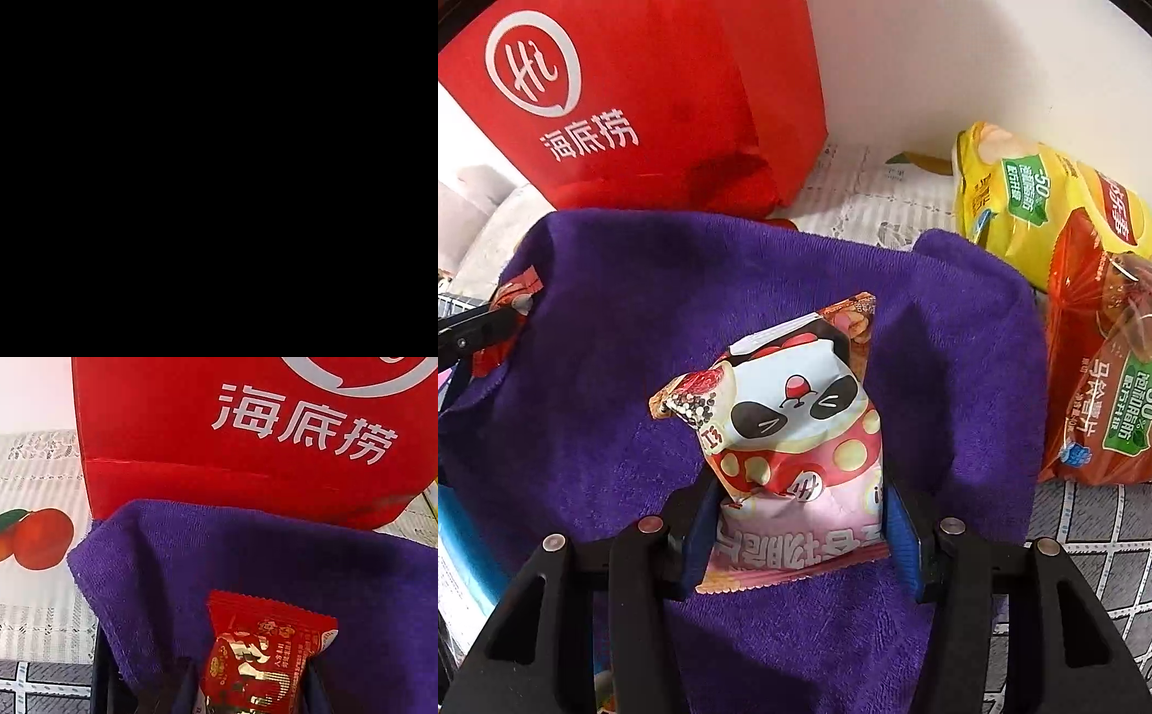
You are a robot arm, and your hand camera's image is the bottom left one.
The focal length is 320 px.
Between pixel (397, 511) and the small red candy packet at (261, 675), the greater distance from the camera belongs to pixel (397, 511).
The distance between the camera and pixel (427, 684) comes out to 159 millimetres.
Pixel (264, 466) sits 170 millimetres from the camera.
Pixel (427, 684) and the small red candy packet at (261, 675) are 143 millimetres apart.
The distance from the camera to pixel (107, 674) is 115 millimetres.
Seen from the camera, pixel (268, 605) lies at a depth of 126 millimetres.
Pixel (264, 466) and pixel (287, 631) sit about 92 millimetres from each other.
A straight line from pixel (268, 605) to pixel (397, 511) would be 153 millimetres long.
